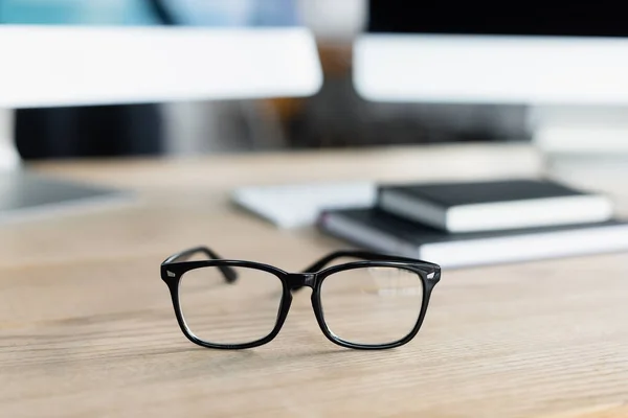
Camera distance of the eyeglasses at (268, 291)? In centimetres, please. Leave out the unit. 74.6
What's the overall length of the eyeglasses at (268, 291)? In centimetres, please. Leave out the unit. 14.3
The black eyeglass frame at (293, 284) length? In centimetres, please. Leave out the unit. 13.7
